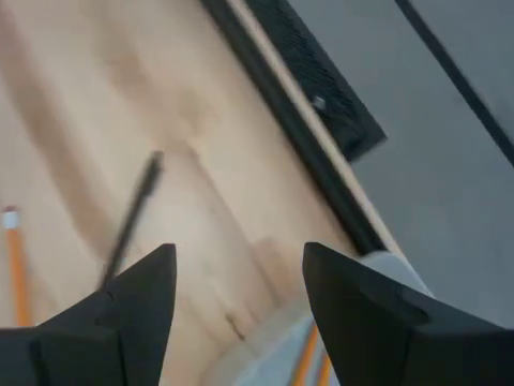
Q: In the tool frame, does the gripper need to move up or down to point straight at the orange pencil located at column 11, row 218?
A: Down
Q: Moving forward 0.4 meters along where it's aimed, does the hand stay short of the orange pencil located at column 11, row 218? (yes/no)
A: No
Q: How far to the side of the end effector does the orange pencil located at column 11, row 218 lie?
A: 18 centimeters left
